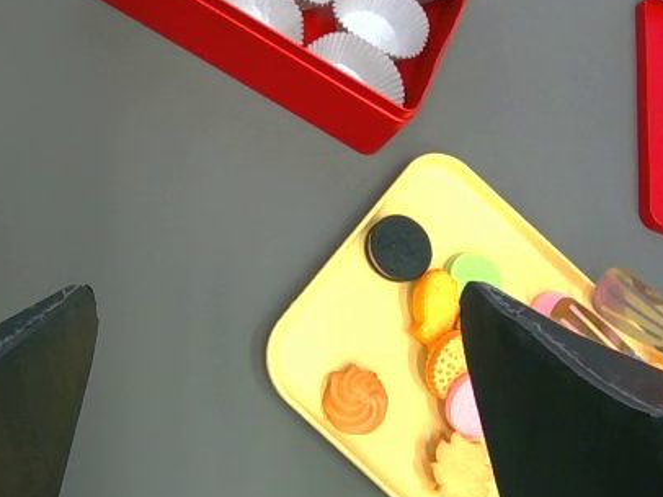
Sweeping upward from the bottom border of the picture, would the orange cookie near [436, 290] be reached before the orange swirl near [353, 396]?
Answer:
no
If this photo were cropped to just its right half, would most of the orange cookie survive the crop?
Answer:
yes
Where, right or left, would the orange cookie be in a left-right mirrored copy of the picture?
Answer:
left
